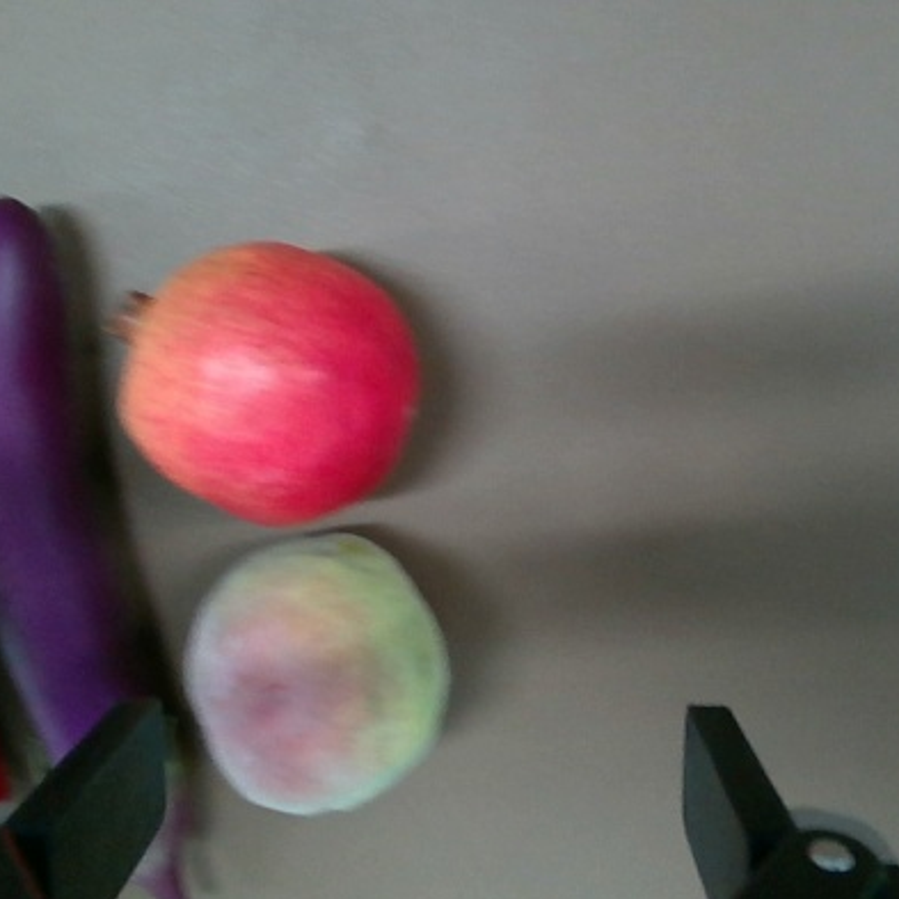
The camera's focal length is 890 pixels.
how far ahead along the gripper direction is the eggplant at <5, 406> 10.4 cm
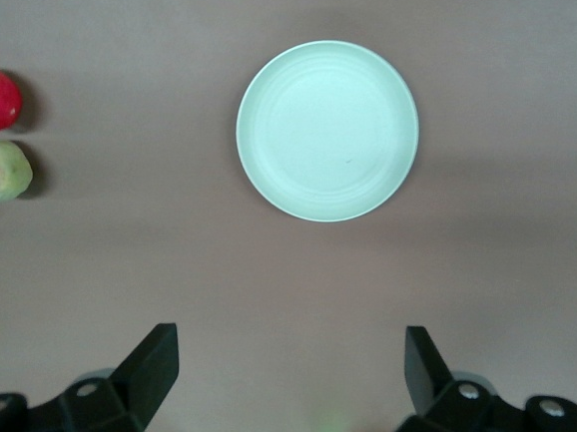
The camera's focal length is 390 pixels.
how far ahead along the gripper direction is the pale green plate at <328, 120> 34.6 cm
